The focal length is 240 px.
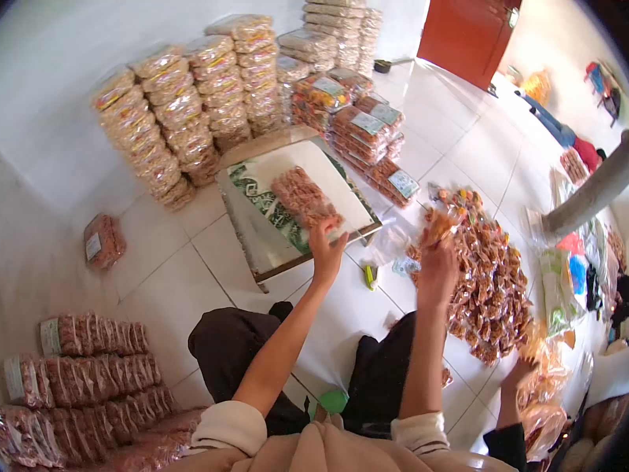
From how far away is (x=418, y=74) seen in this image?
1.59 metres

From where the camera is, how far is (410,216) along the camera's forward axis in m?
0.89

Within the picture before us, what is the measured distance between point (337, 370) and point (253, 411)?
1.659 ft

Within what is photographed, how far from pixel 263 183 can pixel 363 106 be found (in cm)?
54.8

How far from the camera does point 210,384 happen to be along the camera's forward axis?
0.32m

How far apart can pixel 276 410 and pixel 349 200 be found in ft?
1.94

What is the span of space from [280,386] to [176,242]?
2.399 ft

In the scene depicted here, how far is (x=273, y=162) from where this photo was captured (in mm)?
744

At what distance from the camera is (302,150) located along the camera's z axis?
77.4 centimetres

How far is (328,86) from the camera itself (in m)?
0.80

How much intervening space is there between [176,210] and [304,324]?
2.498 feet

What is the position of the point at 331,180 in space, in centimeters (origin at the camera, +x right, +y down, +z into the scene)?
(5.4, -17.0, 73.0)

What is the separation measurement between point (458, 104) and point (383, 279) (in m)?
1.54

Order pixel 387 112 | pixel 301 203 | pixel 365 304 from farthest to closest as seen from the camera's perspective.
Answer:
1. pixel 387 112
2. pixel 365 304
3. pixel 301 203

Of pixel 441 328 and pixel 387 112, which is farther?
pixel 387 112

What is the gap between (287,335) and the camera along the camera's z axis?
13.58 inches

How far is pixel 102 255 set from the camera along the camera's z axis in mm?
700

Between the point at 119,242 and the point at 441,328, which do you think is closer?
the point at 441,328

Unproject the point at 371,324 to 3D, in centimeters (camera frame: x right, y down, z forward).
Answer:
(19.0, 28.5, 73.0)

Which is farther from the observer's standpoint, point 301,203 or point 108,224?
point 108,224

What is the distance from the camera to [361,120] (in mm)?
787

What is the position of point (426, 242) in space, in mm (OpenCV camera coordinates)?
(182, 9, 361)

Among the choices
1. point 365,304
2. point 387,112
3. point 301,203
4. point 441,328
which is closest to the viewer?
point 441,328
